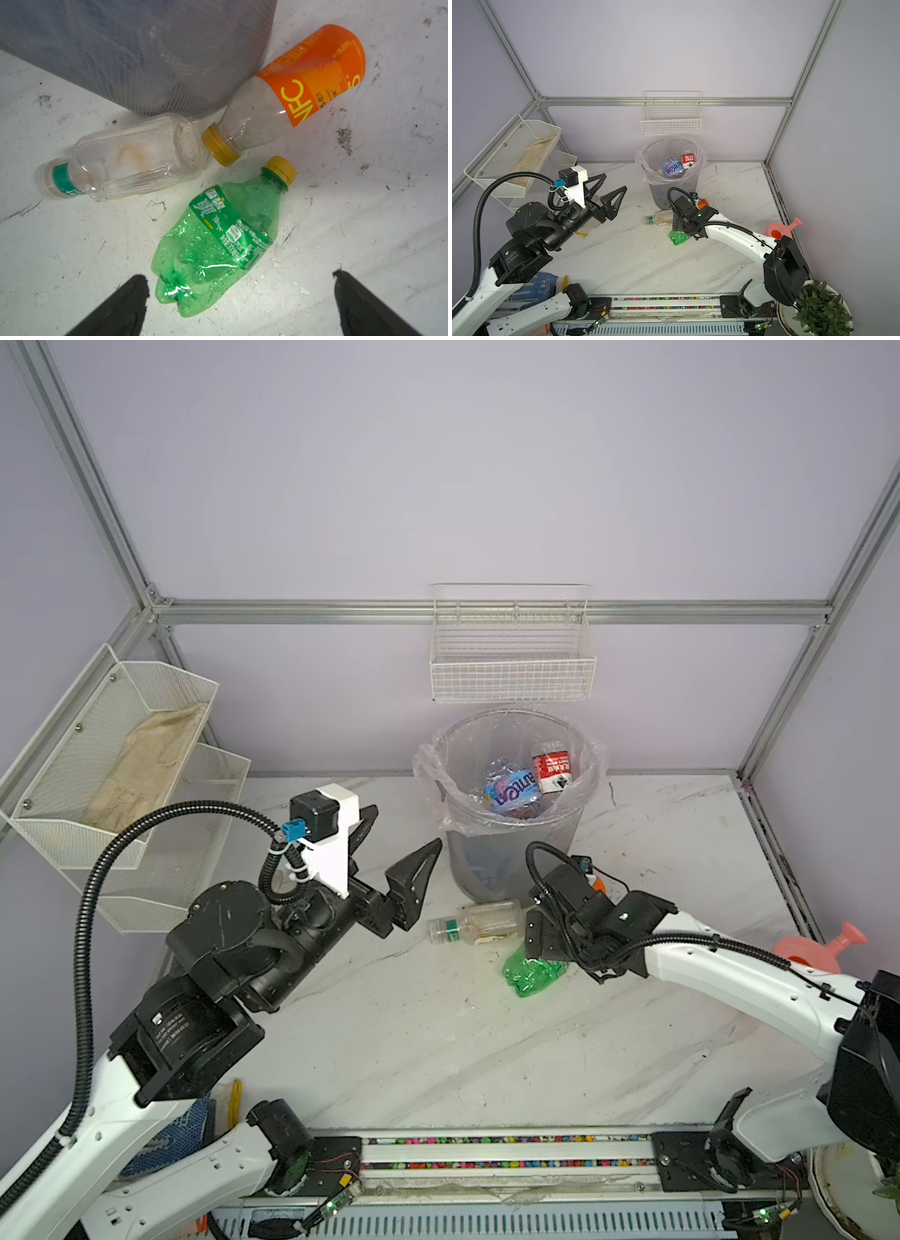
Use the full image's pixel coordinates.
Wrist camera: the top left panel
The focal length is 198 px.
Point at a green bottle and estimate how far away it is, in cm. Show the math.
Location: (216, 240)
Endpoints: (188, 206), (256, 260)
Size in pixels = √((256 - 188)² + (260 - 206)²) = 87 px
Real size ≈ 7.3 cm
Distance = focal length × real size / size in pixels = 198 × 7.3 / 87 = 16.6 cm
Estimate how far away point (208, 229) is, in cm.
16.9
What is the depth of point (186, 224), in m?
0.17
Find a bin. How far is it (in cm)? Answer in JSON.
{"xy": [131, 55], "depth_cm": 10.9}
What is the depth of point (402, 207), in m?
0.20
